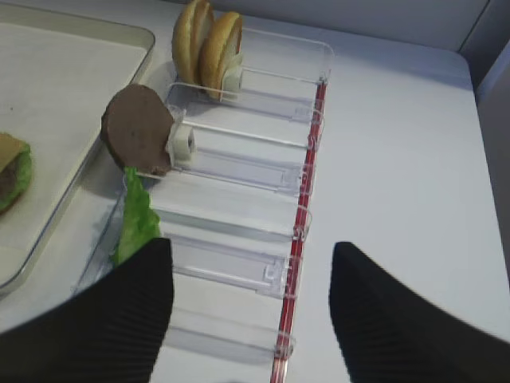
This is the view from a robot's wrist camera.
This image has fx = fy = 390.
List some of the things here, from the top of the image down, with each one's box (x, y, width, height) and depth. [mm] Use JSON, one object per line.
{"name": "white tray", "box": [0, 3, 155, 290], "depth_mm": 493}
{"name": "hamburger", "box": [0, 132, 32, 83], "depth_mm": 375}
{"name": "green lettuce leaf", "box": [0, 144, 33, 67], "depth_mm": 379}
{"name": "brown burger patty", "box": [0, 156, 19, 44], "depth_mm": 360}
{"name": "green lettuce leaf", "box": [112, 168, 49, 99], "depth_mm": 287}

